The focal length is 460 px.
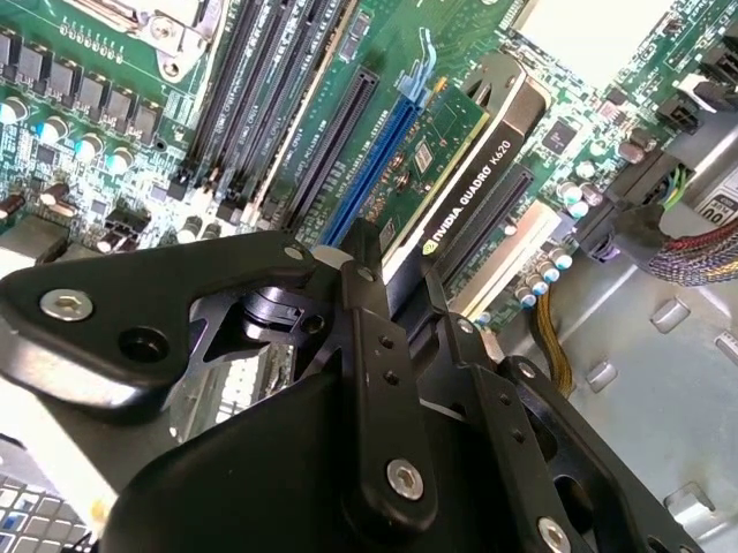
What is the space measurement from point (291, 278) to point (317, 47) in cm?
11.2

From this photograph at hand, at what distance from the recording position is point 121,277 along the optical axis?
0.076 metres

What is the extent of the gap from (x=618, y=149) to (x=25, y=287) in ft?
0.722

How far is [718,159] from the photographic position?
7.28 inches

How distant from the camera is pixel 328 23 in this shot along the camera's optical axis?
0.169m

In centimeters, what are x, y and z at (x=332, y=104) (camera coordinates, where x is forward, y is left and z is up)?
(18.6, 1.4, 7.0)

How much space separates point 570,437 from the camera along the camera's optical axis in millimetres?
99

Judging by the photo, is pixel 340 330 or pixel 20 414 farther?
pixel 340 330

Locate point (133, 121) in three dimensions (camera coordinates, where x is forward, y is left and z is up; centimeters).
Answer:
(18.2, 9.5, 6.2)

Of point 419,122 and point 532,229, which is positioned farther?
point 532,229

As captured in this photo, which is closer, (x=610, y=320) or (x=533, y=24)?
(x=533, y=24)

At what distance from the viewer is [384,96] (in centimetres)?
18.5

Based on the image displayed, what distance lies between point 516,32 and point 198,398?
19.2cm

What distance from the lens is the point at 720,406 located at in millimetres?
155

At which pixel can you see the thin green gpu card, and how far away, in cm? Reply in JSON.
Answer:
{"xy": [461, 173], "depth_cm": 13.1}

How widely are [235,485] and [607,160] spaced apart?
0.688 feet

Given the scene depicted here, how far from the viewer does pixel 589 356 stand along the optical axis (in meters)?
0.209

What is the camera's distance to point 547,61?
0.181m
